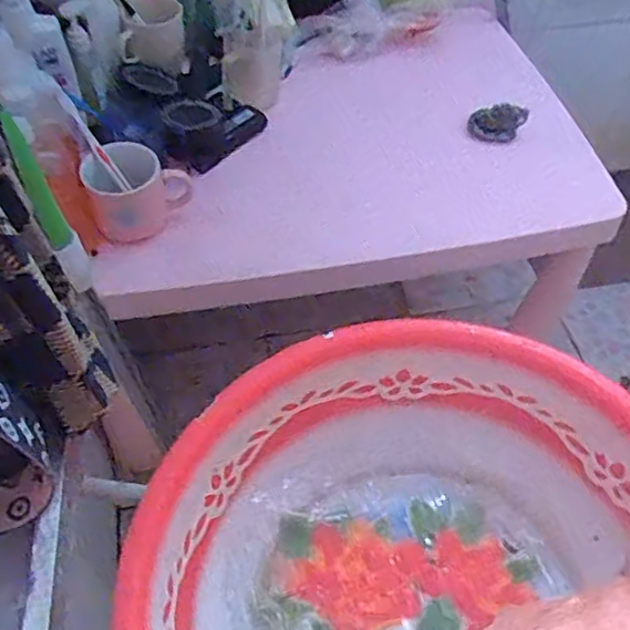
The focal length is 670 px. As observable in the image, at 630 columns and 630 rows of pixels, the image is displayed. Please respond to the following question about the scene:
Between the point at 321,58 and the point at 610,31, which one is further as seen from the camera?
the point at 610,31

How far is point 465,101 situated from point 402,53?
6.49 inches

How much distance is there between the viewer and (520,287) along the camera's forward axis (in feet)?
4.629

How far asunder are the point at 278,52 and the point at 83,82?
27.8 centimetres

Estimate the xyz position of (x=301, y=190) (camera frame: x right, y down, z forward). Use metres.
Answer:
(-0.021, -0.199, 1.082)

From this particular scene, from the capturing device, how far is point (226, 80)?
3.006ft

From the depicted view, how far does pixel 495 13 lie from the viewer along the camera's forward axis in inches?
43.56

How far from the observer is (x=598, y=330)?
1.345 meters

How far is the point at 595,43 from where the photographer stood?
1278mm

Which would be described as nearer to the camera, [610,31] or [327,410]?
[327,410]

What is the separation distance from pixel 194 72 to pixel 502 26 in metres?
0.518

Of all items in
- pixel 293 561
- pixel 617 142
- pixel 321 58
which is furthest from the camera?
pixel 617 142

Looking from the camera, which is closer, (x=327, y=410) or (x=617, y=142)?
(x=327, y=410)

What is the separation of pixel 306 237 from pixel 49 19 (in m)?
0.491

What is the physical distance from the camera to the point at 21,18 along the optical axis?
2.600 feet

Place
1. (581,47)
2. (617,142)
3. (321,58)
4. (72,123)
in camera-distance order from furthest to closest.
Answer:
(617,142) > (581,47) > (321,58) > (72,123)

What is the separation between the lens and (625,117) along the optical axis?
145.3 cm

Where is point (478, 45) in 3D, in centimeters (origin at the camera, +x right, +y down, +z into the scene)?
(27.4, -45.0, 113.1)

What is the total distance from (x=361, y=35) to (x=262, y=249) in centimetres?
36.4

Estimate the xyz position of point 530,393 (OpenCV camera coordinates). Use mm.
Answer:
(166, 60, 518)

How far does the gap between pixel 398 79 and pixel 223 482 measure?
82.4 cm

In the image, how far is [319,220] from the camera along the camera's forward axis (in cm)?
113.2

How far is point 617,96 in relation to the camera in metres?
1.402
